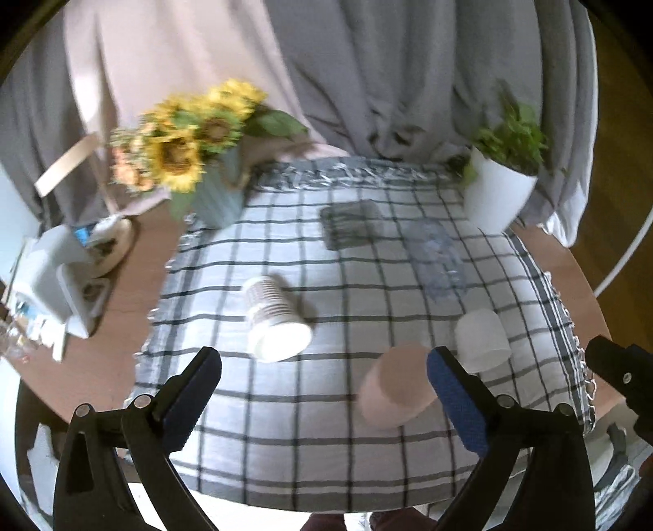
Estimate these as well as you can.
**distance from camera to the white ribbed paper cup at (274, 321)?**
0.256 metres

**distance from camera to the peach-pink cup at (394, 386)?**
0.174 metres

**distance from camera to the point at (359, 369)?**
0.284 metres

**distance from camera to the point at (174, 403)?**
0.064 metres

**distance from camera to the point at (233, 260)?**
0.401 metres

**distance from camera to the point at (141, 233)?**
0.485 metres

